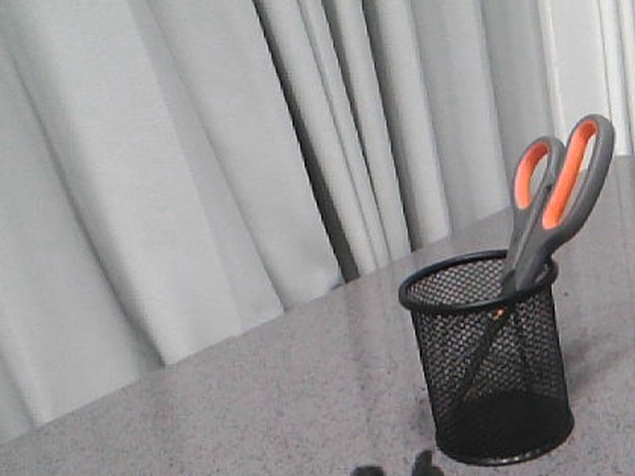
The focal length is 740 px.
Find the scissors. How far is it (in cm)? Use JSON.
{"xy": [549, 217], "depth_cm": 40.4}
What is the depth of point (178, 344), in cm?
66.0
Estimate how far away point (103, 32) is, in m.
0.581
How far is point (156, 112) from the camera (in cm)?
61.0
